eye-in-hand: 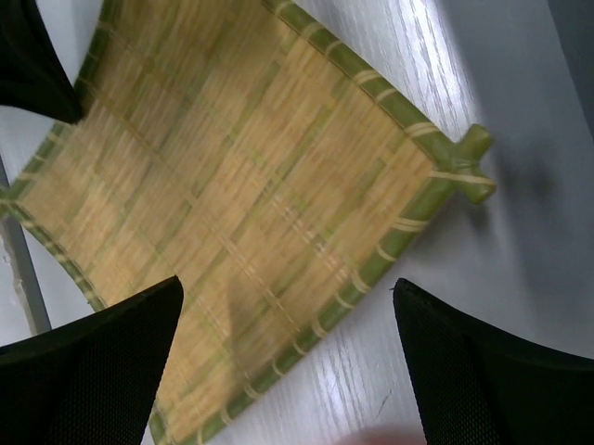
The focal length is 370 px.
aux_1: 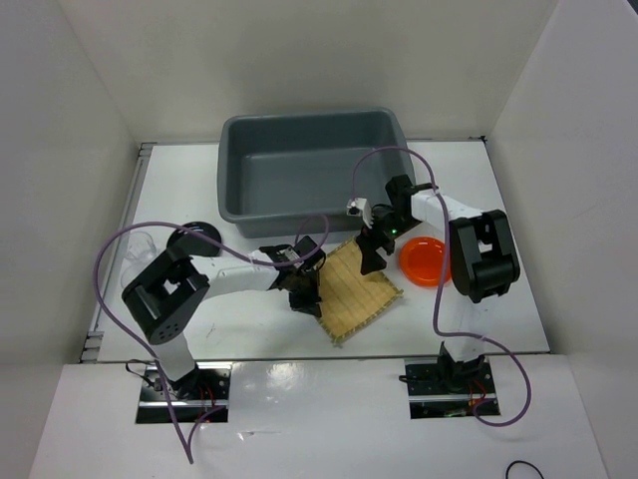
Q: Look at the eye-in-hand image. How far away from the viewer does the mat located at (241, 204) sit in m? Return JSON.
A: {"value_m": 0.181}
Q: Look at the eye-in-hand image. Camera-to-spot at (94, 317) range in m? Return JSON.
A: {"value_m": 0.084}
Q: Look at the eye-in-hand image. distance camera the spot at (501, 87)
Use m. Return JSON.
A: {"value_m": 0.132}
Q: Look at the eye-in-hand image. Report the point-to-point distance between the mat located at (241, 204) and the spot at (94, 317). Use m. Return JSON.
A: {"value_m": 0.104}
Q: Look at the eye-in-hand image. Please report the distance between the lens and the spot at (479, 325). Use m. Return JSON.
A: {"value_m": 0.083}
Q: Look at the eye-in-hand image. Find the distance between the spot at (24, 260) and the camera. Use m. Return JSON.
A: {"value_m": 0.277}
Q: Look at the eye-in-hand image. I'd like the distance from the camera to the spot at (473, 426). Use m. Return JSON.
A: {"value_m": 0.067}
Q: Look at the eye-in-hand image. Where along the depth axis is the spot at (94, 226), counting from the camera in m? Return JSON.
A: {"value_m": 0.233}
